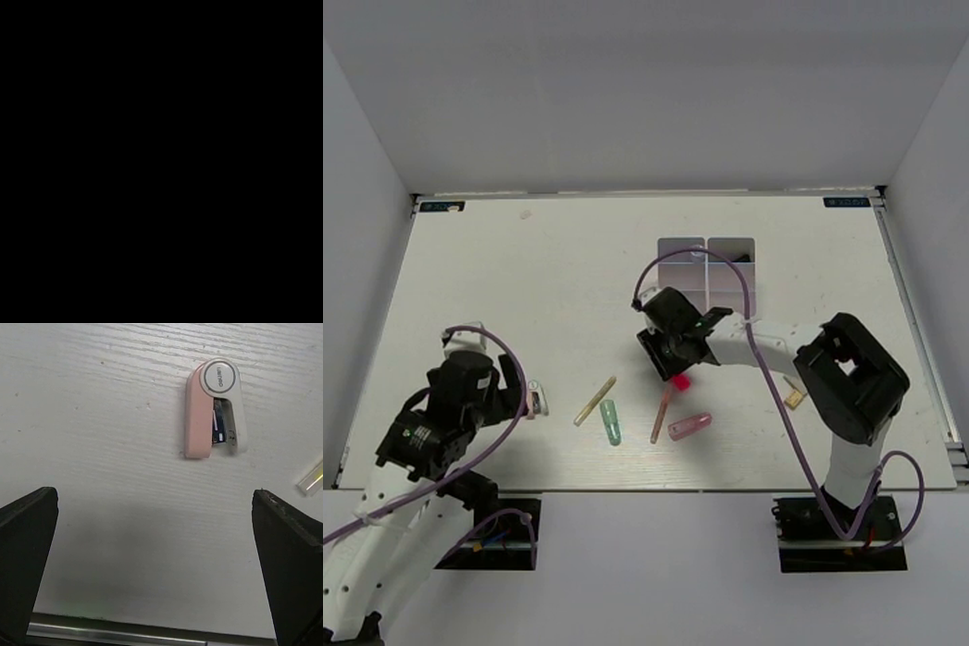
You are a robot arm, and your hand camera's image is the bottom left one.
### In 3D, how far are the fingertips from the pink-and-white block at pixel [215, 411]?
4.4 in

